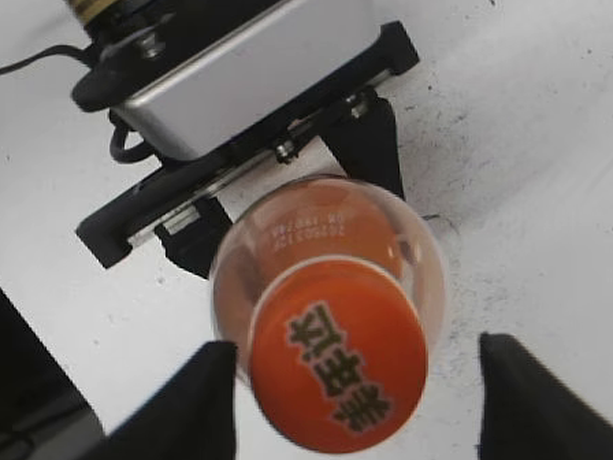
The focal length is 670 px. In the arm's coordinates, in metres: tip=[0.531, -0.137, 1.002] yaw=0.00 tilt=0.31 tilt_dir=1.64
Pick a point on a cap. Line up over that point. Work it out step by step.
Cap: pixel (337, 364)
Spot straight below the gripper: (359, 393)
Offset right in the picture ≈ -0.003 m
Offset up in the picture ≈ 0.010 m
Picture right, in the arm's axes = (cos(yaw), sin(yaw)) = (cos(0.00), sin(0.00)) = (1.000, 0.000)
Picture up, in the arm's axes = (-sin(yaw), cos(yaw)) = (0.000, 1.000)
Move = offset right × picture right + offset up × picture up = -0.003 × (1.000, 0.000) + 0.010 × (0.000, 1.000) = (-0.003, 0.010) m
Target = tip + move = (0.531, -0.137) + (-0.003, 0.010) = (0.528, -0.127) m
Length of the move = √((-0.003)² + 0.010²) = 0.010 m
Lined up already (within 0.02 m)? 0.010 < 0.02, so yes
